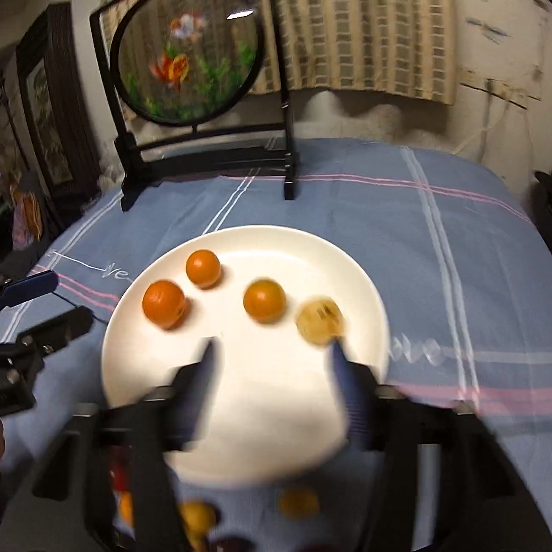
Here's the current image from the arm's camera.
Comparing the white plate and the smaller orange at pixel (203, 268), the smaller distance from the camera belongs to the white plate.
Comparing the largest orange at pixel (164, 304) and the black stand, the smaller distance from the camera belongs to the largest orange.
In reality, the smaller orange at pixel (203, 268) is 3.7 centimetres wide.
From the pale round fruit at pixel (319, 319) to the largest orange at pixel (164, 304) it is 13.8 centimetres.
